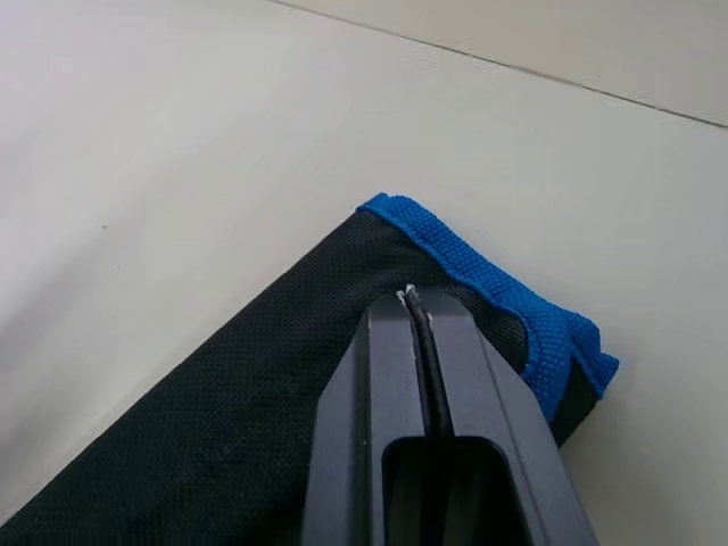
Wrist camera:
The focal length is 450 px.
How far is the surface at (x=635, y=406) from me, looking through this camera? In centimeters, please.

Roughly 9.1 centimeters.

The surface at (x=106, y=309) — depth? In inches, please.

Roughly 5.1 inches.

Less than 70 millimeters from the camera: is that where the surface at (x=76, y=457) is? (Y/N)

N.

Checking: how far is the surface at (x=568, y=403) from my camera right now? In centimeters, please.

Roughly 9.2 centimeters.

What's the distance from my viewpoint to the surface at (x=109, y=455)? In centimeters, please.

Roughly 10.1 centimeters.

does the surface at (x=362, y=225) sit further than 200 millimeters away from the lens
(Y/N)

N.

